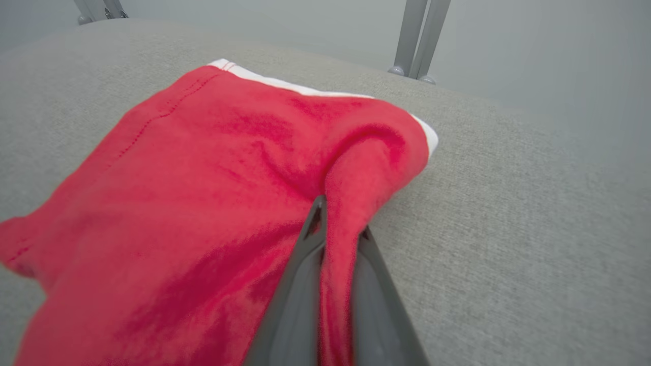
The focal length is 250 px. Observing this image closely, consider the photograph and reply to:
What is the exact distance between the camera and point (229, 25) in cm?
68.6

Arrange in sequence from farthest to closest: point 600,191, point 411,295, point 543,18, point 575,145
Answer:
point 543,18 → point 575,145 → point 600,191 → point 411,295

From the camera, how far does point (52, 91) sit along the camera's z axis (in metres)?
0.228

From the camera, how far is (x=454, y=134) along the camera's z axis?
192mm

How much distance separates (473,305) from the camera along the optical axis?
0.364 feet

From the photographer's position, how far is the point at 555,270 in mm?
122

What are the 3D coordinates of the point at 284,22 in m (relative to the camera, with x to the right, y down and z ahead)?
(-0.100, -0.388, 0.603)

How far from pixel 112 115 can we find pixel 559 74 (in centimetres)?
62.3

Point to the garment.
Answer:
(203, 178)

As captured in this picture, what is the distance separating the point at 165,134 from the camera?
0.464 feet

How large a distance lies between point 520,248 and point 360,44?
21.40 inches

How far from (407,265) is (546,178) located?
0.124m

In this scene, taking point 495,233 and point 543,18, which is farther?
point 543,18

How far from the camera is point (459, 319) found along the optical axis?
0.353ft

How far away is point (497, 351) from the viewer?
10.0 centimetres

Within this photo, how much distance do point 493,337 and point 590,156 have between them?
0.584 feet

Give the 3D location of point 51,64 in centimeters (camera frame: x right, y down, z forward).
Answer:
(-31.7, -13.6, 27.2)
